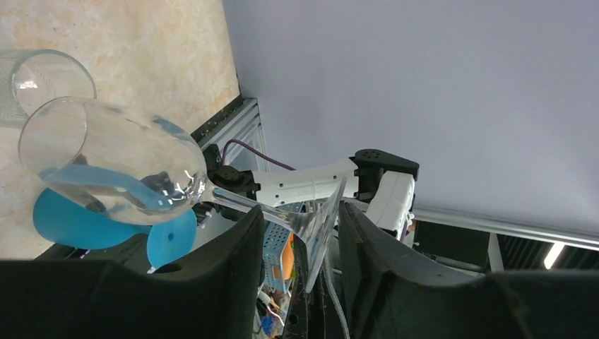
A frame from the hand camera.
Roughly how far is the point at (235, 37) from the point at (353, 296) in the actual scene? [cm] Round it. Leave out the unit.
75
Check whether the distance from the camera to the point at (235, 37) is below 100 cm. (Y/N)
Y
Which of these is closer to the viewer: the point at (203, 102) or the point at (234, 45)?
point at (203, 102)
Are the camera and the point at (100, 247) separated by more than 20 cm? (Y/N)
Y
